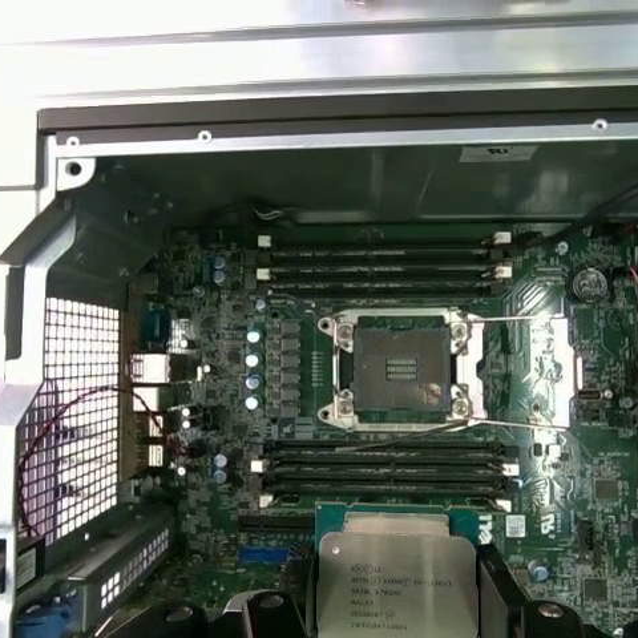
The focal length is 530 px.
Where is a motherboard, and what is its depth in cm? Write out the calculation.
Position in the image: (444, 368)
Endpoints: (162, 417), (637, 429)
Size in the image = sqrt((637 - 162)**2 + (429 - 417)**2) = 475 px
True size ~ 28.7 cm
Distance from the camera = focal length * true size / size in the image = 530 * 28.7 / 475 = 32.0 cm
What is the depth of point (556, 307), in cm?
31.9
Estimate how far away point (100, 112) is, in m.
0.190
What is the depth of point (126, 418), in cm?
30.6
